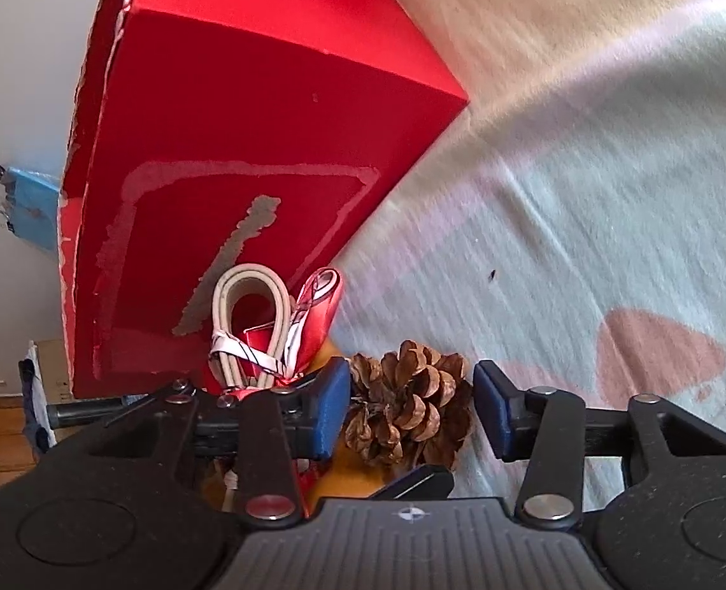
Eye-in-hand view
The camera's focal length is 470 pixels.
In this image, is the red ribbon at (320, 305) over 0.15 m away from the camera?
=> Yes.
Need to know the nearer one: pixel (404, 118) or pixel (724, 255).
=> For pixel (404, 118) versus pixel (724, 255), closer to the camera is pixel (724, 255).
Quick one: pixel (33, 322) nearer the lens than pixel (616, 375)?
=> No.
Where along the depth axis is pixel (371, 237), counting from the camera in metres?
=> The camera sees pixel (371, 237) at a depth of 0.221 m.
